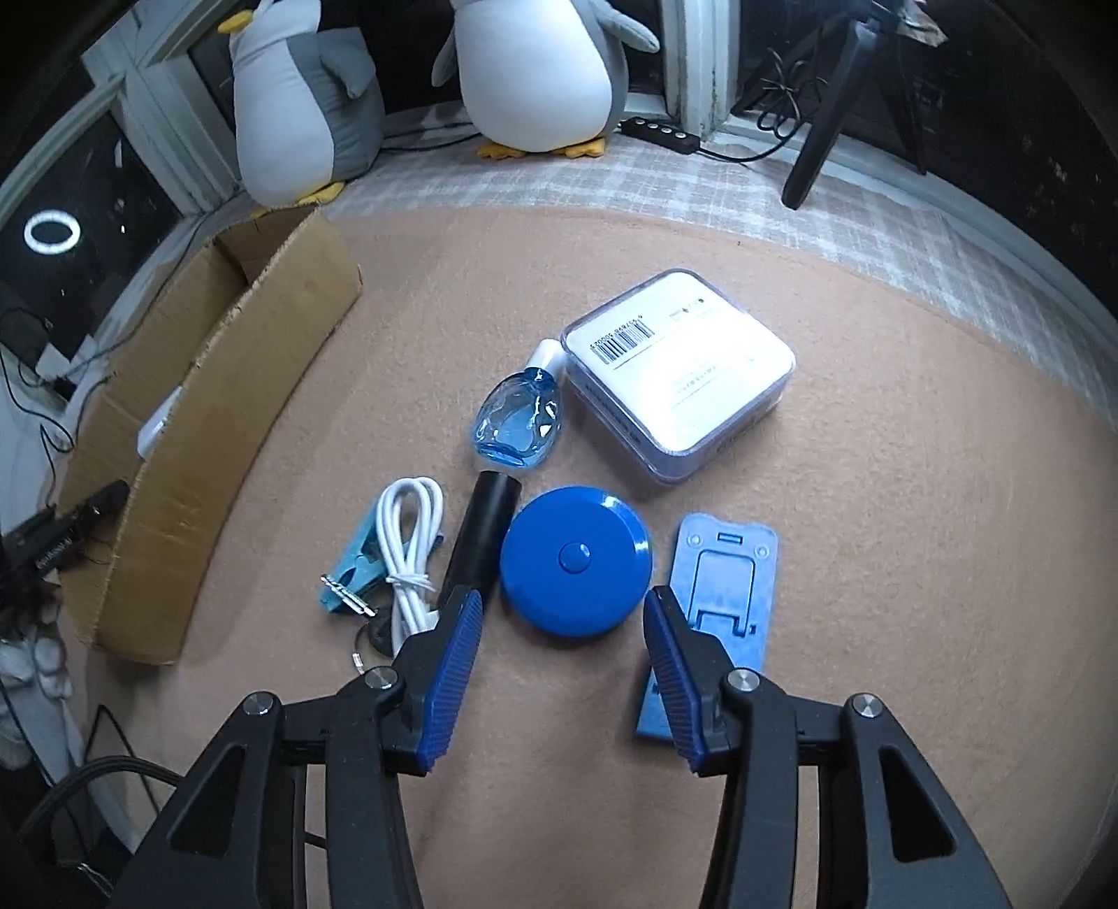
Operator: If the box at x=242, y=320 were picked up and set down at the blue bottle, which way would it have moved across the image: left or right?
Robot: right
Operator: Is the width of the blue bottle larger than 1.2 centimetres? Yes or no?
Robot: yes
